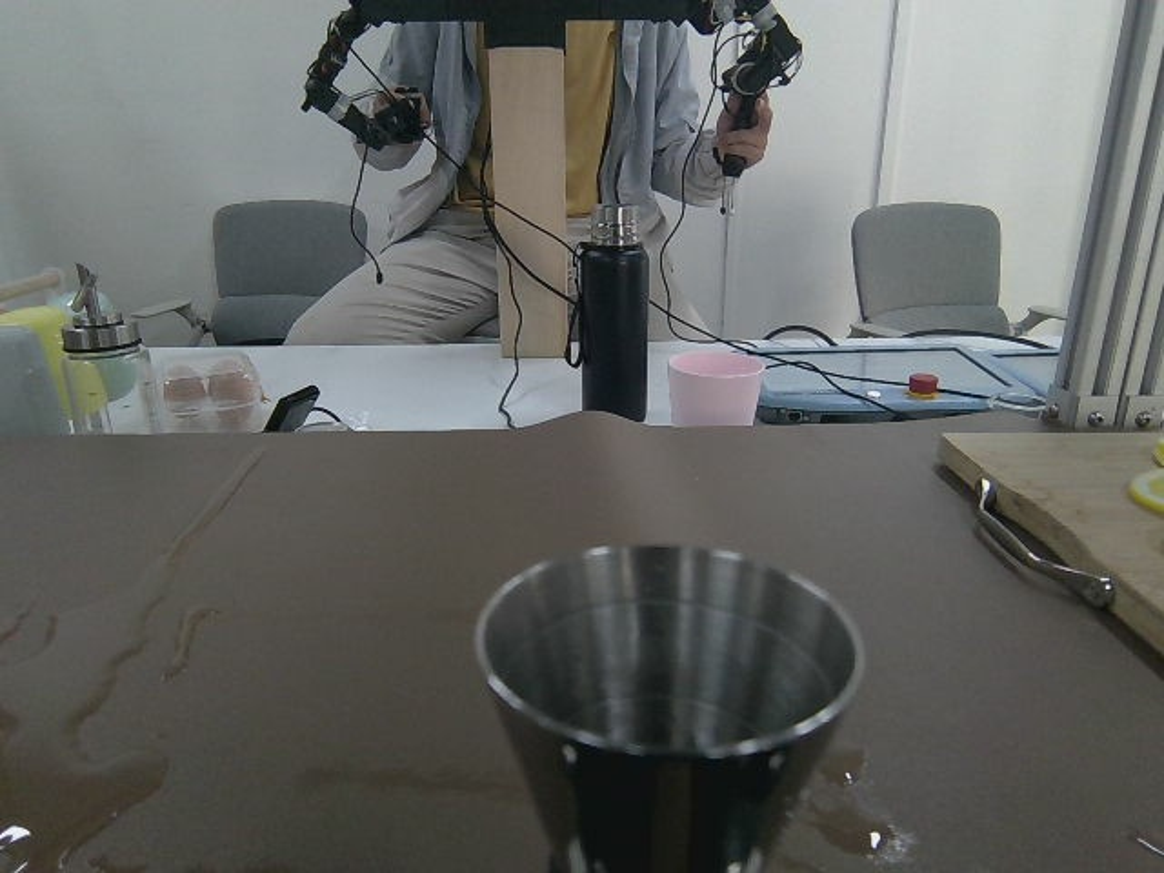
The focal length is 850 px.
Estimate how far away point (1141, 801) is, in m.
0.26
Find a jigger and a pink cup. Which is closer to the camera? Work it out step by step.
Jigger: at (673, 682), depth ≈ 21.7 cm
Pink cup: at (713, 382), depth ≈ 64.0 cm
Comparison: 21.7 < 64.0
Answer: jigger
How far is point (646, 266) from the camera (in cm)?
86.4
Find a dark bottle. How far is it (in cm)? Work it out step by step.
Position in the image: (612, 262)
Edges: (579, 312), (648, 312)
Span in the image = 648 - 579 = 69 px
Real span ≈ 7.1 cm
Distance from the camera = focal length * real span / span in the image = 850 * 7.1 / 69 = 87.5 cm
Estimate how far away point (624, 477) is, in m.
0.50
